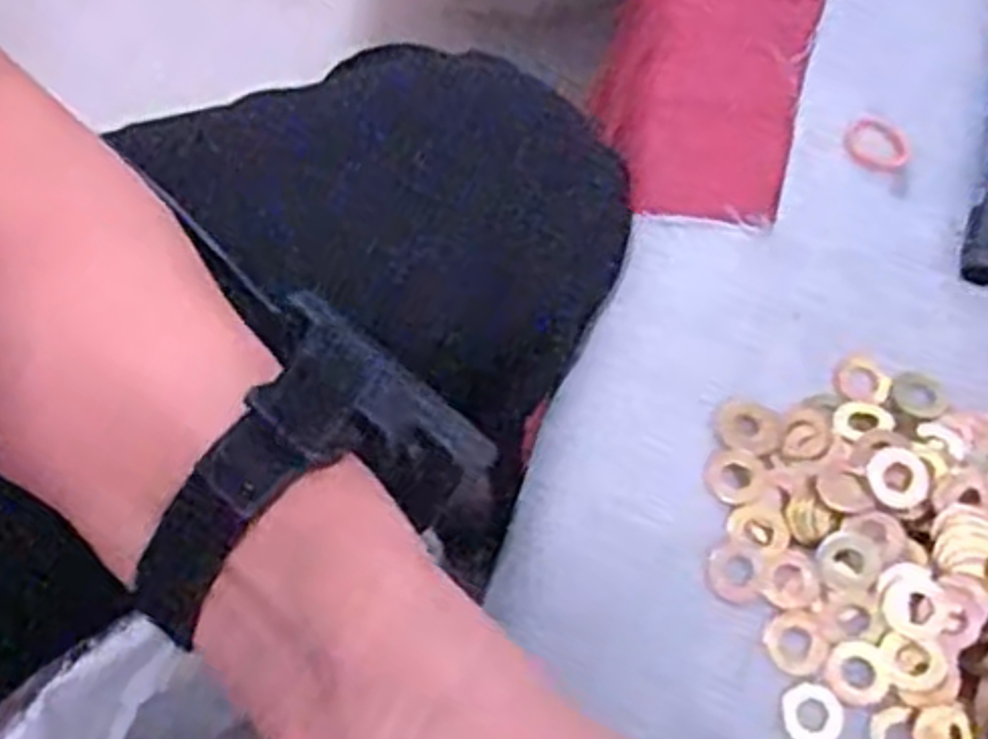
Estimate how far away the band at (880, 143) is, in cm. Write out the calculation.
Edges: (843, 147), (909, 147)
Actual span: about 2.2 cm
Apparent span = 909 - 843 = 66 px
Focal length: about 1220 px
Depth = focal length * actual span / apparent span = 1220 * 2.2 / 66 = 40.7 cm
